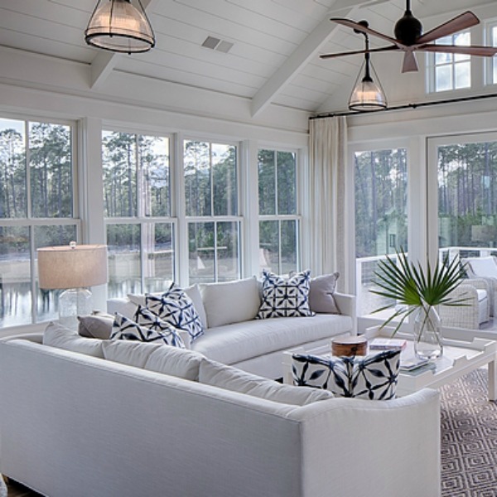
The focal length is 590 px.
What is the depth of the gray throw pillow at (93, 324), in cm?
308.2
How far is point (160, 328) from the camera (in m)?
3.312
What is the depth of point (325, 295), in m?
5.352
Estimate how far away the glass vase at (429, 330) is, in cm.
389.1
